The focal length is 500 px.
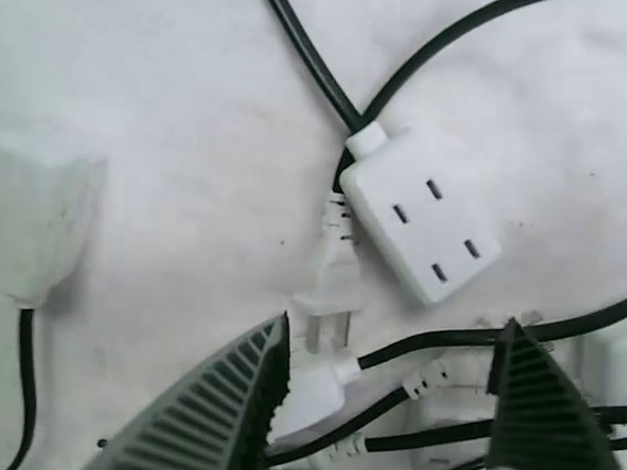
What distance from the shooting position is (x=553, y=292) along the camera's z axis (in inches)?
6.88

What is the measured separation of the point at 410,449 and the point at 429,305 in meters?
0.068

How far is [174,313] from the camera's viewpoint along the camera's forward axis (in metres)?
0.187

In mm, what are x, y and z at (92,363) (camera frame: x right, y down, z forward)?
(-86, 50, 196)

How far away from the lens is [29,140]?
0.567ft

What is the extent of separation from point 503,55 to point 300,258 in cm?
9.3

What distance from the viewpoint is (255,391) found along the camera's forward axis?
100mm

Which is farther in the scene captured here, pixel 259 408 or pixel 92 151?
pixel 92 151

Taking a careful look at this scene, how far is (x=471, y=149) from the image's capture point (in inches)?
6.44

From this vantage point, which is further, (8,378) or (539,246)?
(8,378)

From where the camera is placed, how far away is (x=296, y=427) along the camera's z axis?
163 mm

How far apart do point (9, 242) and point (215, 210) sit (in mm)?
78

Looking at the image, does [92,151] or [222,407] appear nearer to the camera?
[222,407]

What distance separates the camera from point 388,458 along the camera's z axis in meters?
0.199

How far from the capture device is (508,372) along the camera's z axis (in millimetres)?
103

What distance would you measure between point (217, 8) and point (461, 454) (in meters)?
0.169

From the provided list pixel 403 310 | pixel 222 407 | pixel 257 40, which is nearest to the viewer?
pixel 222 407

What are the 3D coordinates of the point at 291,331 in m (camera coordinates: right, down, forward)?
(-0.008, 0.036, 0.186)

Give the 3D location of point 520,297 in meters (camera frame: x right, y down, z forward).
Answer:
(0.074, 0.022, 0.176)

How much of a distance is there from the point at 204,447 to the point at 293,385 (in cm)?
7.8

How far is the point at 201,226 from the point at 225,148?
0.029 meters

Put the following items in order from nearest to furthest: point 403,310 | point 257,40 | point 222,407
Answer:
point 222,407
point 257,40
point 403,310

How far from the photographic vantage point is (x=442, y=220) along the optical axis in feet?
0.526
